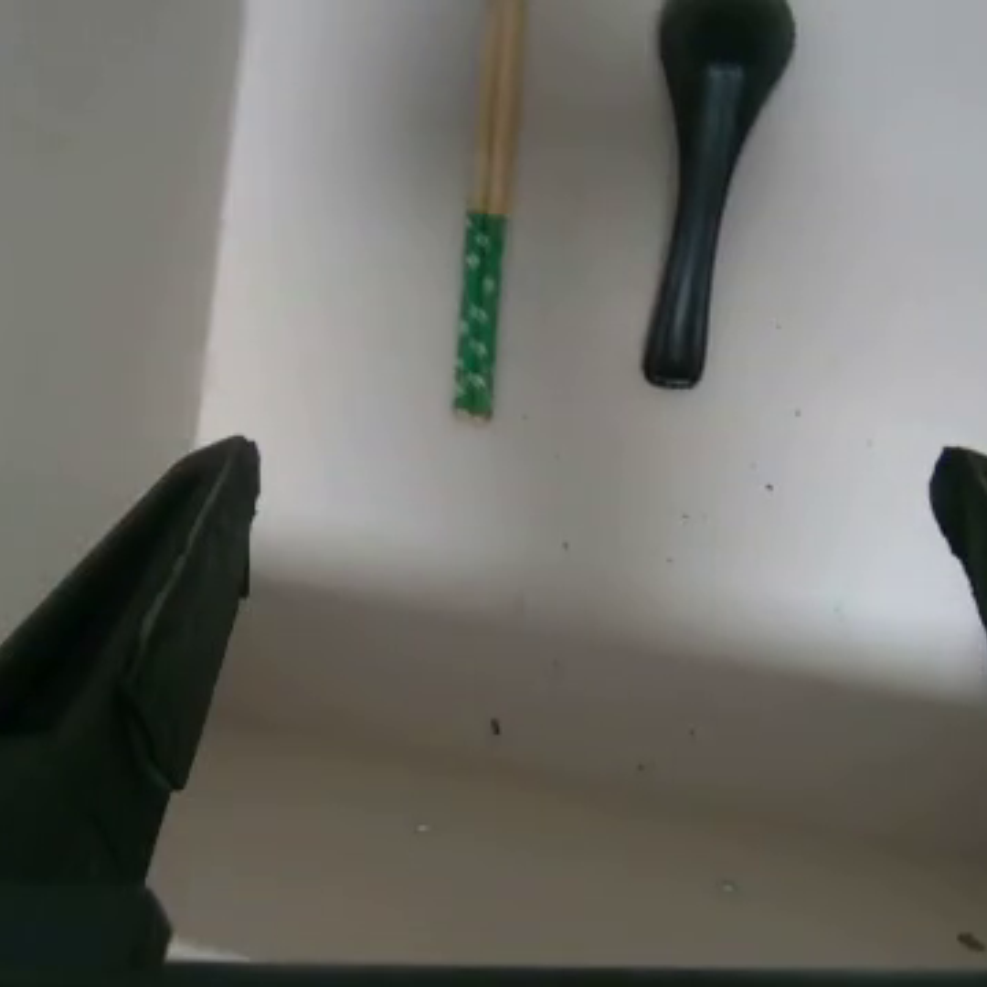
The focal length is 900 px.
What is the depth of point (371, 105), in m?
0.321
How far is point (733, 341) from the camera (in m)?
0.327
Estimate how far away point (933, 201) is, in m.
0.315
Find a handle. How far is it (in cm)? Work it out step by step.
Pixel: (678, 344)
Endpoints: (670, 388), (721, 63)
Span in the image = sqrt((721 - 670)^2 + (388 - 63)^2) = 329 px
Real span ≈ 10.9 cm
Depth = focal length * real span / span in the image = 900 * 10.9 / 329 = 29.8 cm
